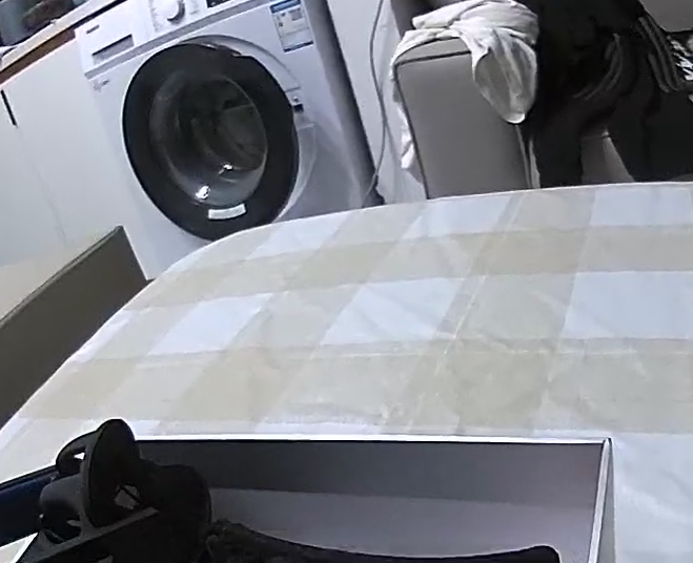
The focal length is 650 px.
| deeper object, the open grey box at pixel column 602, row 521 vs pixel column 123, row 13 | pixel column 123, row 13 |
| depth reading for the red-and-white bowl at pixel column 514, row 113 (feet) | not found |
